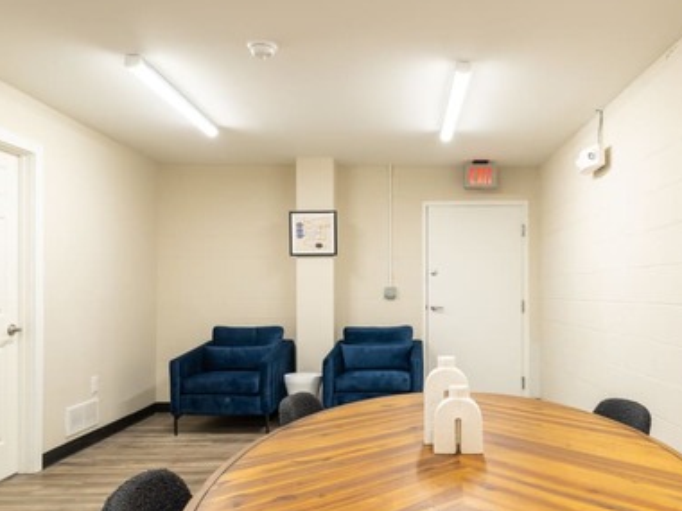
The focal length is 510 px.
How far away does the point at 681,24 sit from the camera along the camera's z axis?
2.41 metres

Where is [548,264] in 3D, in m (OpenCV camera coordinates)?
(2.12, 0.09, 4.92)

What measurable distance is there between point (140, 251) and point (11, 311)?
1678 millimetres

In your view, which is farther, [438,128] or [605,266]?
[438,128]

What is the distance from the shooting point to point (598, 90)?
330 centimetres

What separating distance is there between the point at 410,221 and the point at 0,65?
346 cm

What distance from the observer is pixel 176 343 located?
225 inches

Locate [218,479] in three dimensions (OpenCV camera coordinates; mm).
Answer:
(-295, 562, 1313)

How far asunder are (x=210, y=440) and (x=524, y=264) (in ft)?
11.4

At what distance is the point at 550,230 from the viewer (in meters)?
4.89

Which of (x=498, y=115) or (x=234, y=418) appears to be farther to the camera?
(x=234, y=418)

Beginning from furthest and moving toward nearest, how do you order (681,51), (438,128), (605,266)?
1. (438,128)
2. (605,266)
3. (681,51)

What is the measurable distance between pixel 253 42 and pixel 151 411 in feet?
13.0

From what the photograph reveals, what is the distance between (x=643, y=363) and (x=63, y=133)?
14.5 feet

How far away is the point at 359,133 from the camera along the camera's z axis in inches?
176

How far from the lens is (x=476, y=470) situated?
1229mm

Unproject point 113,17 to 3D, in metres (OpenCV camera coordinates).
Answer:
(-1.06, -1.15, 2.82)

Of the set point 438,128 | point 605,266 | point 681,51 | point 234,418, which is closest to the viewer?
point 681,51

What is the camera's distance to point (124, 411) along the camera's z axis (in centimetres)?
498

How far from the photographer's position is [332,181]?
5377 mm

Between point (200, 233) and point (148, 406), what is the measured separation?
182cm

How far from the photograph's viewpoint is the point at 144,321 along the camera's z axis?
5.48 metres

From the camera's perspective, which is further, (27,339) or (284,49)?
(27,339)
